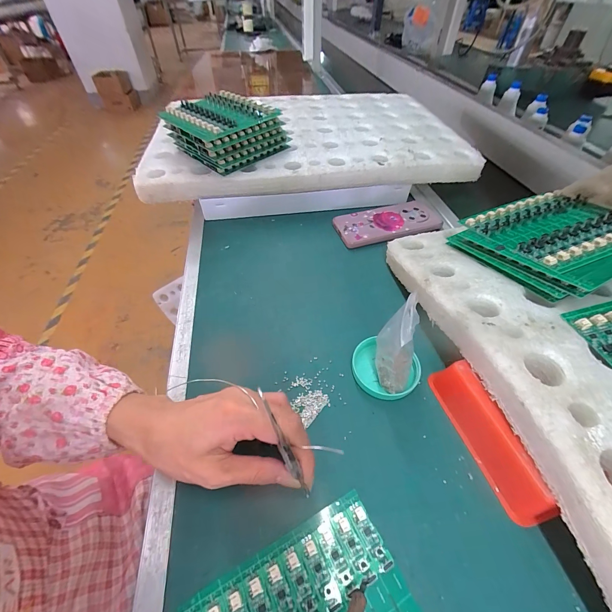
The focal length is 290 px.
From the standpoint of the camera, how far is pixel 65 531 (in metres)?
0.291

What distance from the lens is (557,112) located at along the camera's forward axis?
0.886m

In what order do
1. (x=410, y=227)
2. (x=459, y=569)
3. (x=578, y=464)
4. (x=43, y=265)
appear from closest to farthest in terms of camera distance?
(x=578, y=464) < (x=459, y=569) < (x=410, y=227) < (x=43, y=265)

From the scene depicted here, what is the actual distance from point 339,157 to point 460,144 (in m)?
0.222

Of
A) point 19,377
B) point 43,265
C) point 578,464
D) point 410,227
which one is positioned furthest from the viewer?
point 43,265

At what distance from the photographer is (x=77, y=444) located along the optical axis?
8.69 inches

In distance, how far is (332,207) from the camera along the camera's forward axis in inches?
19.30

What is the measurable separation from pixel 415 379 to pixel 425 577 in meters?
0.146

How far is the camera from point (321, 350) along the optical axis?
32.1 centimetres

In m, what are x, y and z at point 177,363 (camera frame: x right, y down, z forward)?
(-0.135, 0.061, 0.307)

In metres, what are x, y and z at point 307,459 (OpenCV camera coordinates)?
(0.001, 0.108, 0.206)

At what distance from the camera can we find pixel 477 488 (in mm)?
234

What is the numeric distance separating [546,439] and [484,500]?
76 millimetres

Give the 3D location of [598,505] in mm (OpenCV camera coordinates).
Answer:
(170, 116, 170)

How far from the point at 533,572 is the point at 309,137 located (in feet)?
1.925

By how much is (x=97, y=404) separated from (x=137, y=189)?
1.095ft

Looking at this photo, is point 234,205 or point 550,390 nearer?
point 550,390

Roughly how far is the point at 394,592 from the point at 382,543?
0.025m

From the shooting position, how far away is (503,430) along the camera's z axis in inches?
8.81

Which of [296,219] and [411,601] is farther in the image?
[296,219]

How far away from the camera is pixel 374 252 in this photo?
426mm

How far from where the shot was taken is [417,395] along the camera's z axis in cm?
28.3

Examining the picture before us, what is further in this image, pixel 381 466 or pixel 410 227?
pixel 410 227
